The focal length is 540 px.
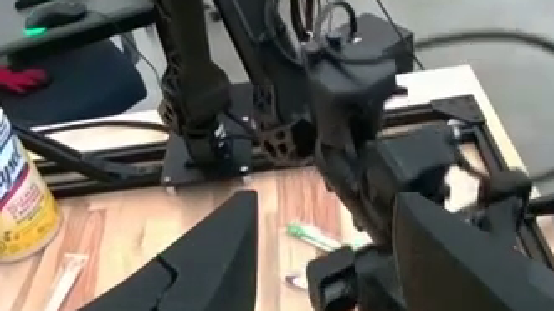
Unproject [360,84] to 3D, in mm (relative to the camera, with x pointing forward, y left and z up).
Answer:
(388, -60, 52)

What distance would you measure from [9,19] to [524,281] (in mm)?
1241

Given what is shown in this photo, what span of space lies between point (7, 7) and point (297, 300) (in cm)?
95.4

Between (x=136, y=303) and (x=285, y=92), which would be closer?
(x=136, y=303)

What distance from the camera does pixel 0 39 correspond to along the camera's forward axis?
3.495 ft

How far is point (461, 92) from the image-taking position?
80.9 cm

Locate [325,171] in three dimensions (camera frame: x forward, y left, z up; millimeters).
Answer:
(453, -40, -13)

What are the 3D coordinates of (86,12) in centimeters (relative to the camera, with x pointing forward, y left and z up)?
(106.9, 38.3, 28.8)

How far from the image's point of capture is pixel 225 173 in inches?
29.41

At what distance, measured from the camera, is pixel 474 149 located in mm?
721

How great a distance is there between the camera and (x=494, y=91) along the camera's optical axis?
215.0cm

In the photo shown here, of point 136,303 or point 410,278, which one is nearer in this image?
point 136,303

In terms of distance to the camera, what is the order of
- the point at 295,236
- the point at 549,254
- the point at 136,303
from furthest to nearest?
the point at 295,236, the point at 549,254, the point at 136,303

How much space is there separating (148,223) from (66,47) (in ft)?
1.792

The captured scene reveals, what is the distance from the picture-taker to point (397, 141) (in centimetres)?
38.0

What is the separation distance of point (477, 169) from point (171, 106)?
400 mm

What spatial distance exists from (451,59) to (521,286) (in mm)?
2422

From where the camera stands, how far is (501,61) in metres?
2.279

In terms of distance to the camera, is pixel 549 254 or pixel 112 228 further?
pixel 112 228

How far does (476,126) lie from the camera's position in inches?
28.63

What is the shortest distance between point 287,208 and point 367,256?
1.061 feet

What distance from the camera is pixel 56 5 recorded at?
1.053 meters

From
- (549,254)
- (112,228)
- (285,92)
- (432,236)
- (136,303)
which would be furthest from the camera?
(112,228)
